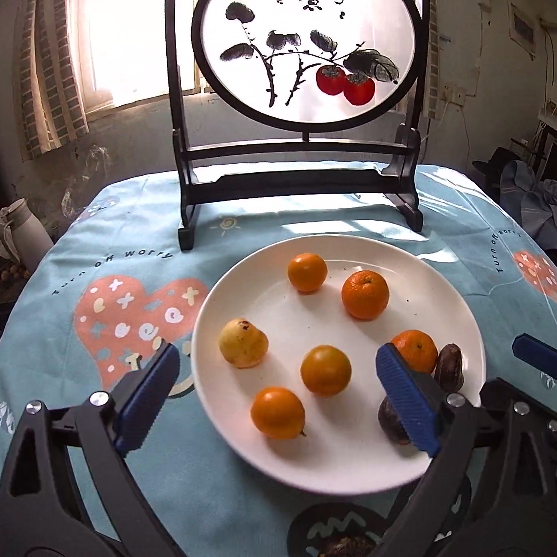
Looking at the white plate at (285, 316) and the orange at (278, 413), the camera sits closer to the orange.
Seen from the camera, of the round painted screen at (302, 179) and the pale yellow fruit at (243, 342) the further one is the round painted screen.
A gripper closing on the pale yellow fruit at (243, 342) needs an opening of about 1.5 in.
